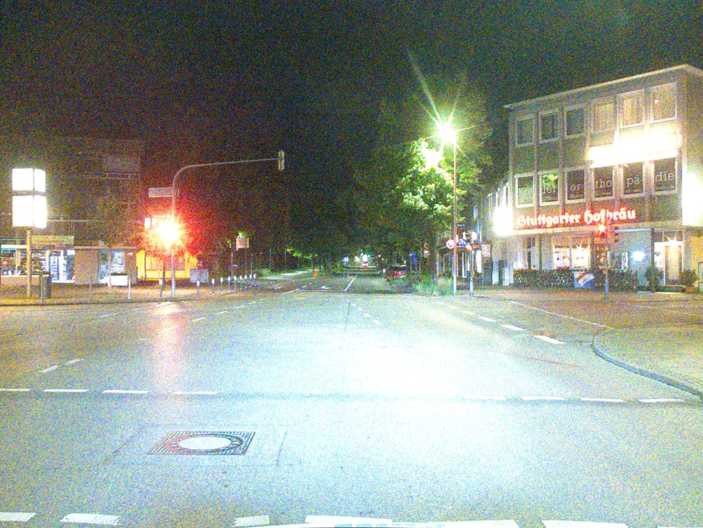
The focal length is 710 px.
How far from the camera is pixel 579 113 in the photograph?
3812 cm

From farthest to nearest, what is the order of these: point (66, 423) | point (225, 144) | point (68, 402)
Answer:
1. point (225, 144)
2. point (68, 402)
3. point (66, 423)

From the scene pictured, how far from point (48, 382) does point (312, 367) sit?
359 cm

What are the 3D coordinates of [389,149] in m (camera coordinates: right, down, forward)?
(2.19, -6.28, 40.87)

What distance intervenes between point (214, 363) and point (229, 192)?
47754mm

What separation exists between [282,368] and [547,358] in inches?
180

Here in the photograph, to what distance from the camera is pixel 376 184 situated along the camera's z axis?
42048mm

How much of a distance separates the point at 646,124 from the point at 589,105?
3.42 m

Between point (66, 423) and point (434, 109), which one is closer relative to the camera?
point (66, 423)

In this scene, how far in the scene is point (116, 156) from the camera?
52.2 meters

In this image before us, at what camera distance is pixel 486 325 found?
61.1 ft

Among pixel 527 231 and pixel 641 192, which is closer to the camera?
pixel 641 192

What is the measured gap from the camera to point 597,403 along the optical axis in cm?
805

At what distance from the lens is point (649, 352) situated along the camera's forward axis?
11976 mm

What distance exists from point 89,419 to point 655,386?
22.5ft

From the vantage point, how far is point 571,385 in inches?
365

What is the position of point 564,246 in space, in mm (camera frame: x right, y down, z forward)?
(13092, -1052, 43565)

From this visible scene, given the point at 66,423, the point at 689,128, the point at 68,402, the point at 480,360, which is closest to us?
the point at 66,423

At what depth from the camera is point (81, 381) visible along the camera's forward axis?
9137 millimetres

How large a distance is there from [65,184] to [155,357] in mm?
36394

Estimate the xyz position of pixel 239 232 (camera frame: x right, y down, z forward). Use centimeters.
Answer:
(-948, -254, 5992)

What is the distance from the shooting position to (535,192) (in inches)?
1558

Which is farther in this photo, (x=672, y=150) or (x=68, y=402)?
(x=672, y=150)
